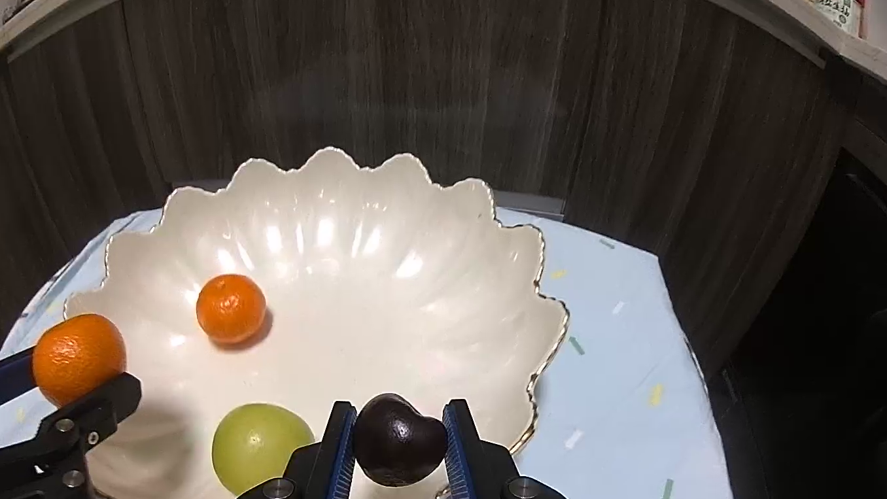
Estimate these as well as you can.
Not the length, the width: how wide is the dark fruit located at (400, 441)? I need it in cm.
2.6
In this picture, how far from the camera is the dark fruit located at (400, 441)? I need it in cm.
10.0
